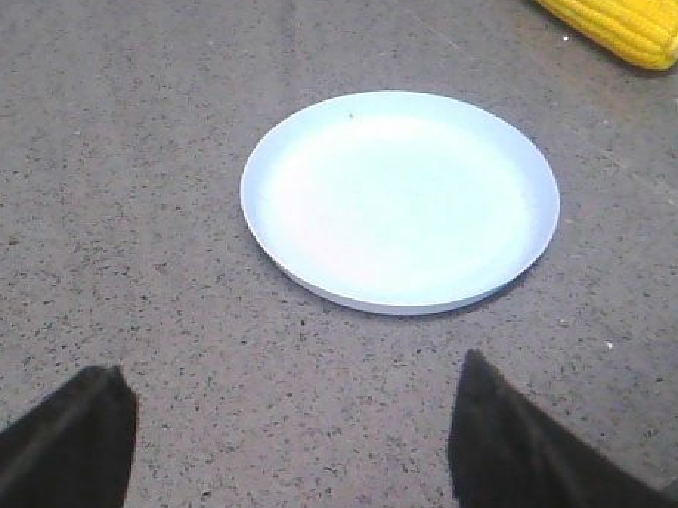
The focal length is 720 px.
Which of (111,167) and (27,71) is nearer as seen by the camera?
(111,167)

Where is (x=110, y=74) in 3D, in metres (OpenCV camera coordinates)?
(-0.171, -0.134, 0.535)

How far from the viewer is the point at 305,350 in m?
0.369

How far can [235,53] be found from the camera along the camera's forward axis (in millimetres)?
553

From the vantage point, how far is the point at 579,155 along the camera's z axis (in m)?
0.475

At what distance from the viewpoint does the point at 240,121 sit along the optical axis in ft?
1.627

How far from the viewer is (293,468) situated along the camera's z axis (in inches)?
12.86

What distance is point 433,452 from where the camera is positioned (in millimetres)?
333

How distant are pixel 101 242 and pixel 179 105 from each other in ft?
0.449

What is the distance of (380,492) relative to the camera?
0.320m

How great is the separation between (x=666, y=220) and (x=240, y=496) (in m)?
0.291

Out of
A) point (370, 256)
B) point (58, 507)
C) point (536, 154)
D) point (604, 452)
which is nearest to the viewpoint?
point (58, 507)

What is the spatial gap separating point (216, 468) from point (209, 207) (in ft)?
0.560

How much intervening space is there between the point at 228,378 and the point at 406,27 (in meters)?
0.347

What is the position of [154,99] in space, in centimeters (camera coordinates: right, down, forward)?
(-13.2, -11.1, 51.3)

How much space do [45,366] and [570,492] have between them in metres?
0.330

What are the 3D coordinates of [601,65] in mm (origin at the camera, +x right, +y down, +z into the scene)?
(191, -138, 546)

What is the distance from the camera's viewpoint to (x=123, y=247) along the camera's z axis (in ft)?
1.364

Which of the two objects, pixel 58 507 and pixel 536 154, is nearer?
pixel 58 507

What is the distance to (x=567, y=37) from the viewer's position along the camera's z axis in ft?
1.875

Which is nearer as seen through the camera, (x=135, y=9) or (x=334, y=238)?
(x=334, y=238)

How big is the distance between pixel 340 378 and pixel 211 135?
21.0 cm

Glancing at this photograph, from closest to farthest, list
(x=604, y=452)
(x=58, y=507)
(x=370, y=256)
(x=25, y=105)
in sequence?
(x=58, y=507) → (x=604, y=452) → (x=370, y=256) → (x=25, y=105)
